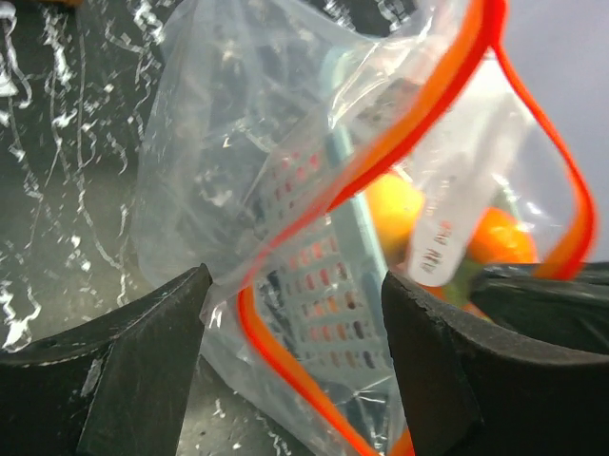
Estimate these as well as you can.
I'm trying to figure out if the point at x=52, y=288 or the point at x=513, y=32 is closer to the camera. Which? Answer: the point at x=52, y=288
Verify: the point at x=591, y=97 has smaller depth from the camera than the point at x=494, y=311. True or false? Answer: false
What depth would a depth sensor at the camera report for the point at x=55, y=253? Answer: approximately 289 mm
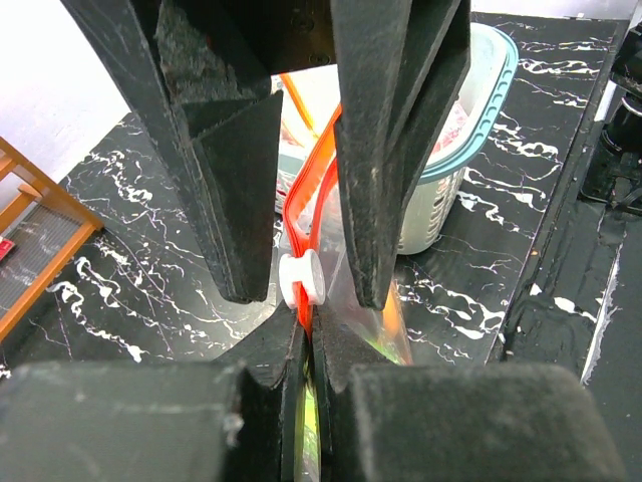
I'm trying to figure out if the point at x=184, y=67 or the point at x=59, y=222 is closer to the camera. Which? Answer: the point at x=184, y=67
Verify: the point at x=67, y=25 has smaller depth from the camera than the point at x=262, y=99. True or false? Answer: false
What depth would a depth sensor at the camera report for the point at x=460, y=202? Answer: approximately 465 mm
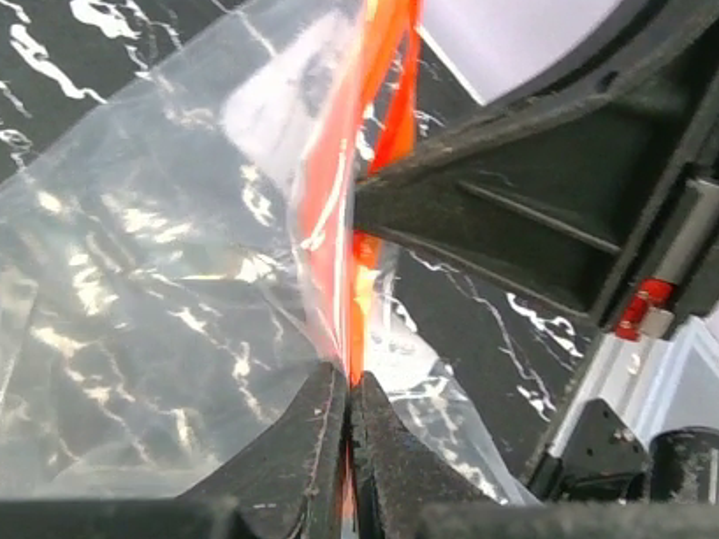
I'm trying to figure out if the point at x=185, y=416 or the point at x=660, y=315 is closer to the camera. Which? Answer: the point at x=660, y=315
What depth would a depth sensor at the camera report for the point at x=44, y=34? Answer: approximately 398 mm
